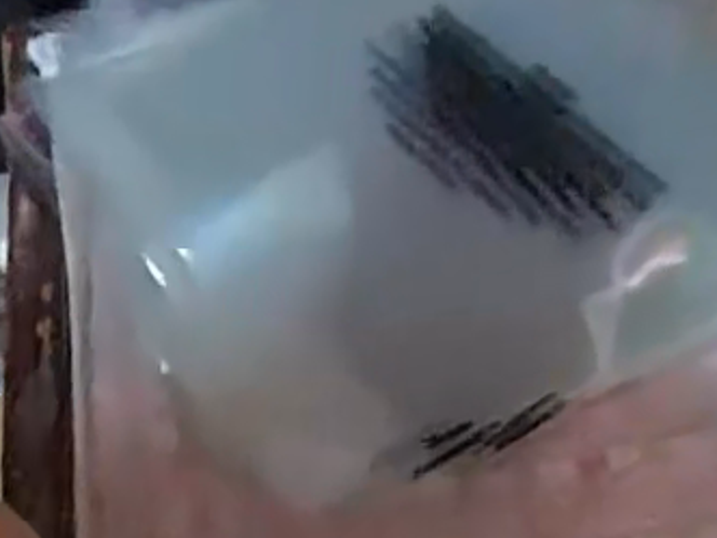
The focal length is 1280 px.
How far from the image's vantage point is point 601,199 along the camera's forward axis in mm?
410

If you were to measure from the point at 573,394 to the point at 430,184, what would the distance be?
0.292 ft

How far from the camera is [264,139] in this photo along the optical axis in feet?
1.461

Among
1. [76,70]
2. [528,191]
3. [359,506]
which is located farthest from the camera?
[76,70]

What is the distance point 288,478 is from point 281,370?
39 mm

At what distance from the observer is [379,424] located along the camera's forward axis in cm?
36.5

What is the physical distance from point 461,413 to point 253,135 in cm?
13.9

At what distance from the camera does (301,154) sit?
1.435 ft

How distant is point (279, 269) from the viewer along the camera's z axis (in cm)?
40.8

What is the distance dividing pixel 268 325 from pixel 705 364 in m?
0.133

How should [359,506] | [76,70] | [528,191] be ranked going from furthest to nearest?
[76,70] → [528,191] → [359,506]

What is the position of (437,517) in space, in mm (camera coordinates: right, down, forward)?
(21, 68, 345)

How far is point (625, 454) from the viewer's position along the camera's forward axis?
0.358 metres

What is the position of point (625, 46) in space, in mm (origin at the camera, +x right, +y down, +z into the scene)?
(91, -76, 439)

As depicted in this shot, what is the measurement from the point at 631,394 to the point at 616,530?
0.156 feet

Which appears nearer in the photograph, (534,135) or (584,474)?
(584,474)

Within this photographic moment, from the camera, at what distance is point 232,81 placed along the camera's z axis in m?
0.460

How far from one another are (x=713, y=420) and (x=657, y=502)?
35mm

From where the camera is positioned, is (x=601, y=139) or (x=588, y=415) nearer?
(x=588, y=415)

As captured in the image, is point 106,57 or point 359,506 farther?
point 106,57

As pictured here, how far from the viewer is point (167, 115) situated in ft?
1.494

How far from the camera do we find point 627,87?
17.00 inches

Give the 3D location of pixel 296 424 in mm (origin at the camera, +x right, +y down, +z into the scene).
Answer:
(-18, 45, 370)
